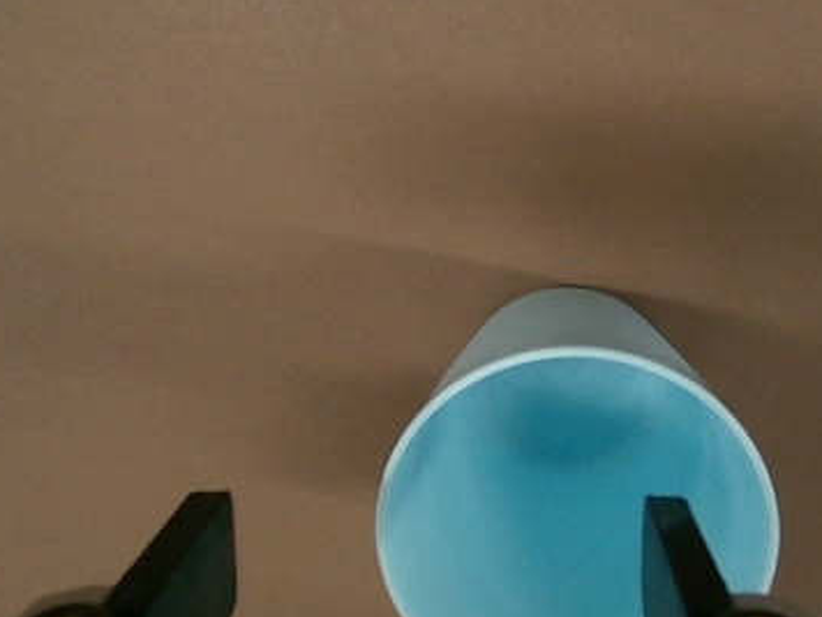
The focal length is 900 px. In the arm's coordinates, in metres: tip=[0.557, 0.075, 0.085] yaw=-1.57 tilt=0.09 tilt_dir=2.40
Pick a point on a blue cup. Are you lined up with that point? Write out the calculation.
Blue cup: at (569, 417)
Going straight down, the gripper lands at: (467, 425)
Gap right in the image ≈ 0.026 m
Gap up in the image ≈ -0.003 m
Image right, in the arm's axes = (cos(yaw), sin(yaw)) = (cos(-1.57), sin(-1.57)) = (0.001, -1.000)
Image up, in the arm's axes = (-sin(yaw), cos(yaw)) = (1.000, 0.001)
Move = gap right × image right + gap up × image up = 0.026 × (0.001, -1.000) + (-0.003) × (1.000, 0.001) = (-0.003, -0.026) m
New position = tip + move = (0.557, 0.075) + (-0.003, -0.026) = (0.554, 0.049) m
Distance to move = √((-0.003)² + (-0.026)²) = 0.026 m
Lined up (within 0.02 m)? 0.026 ≥ 0.02, so no
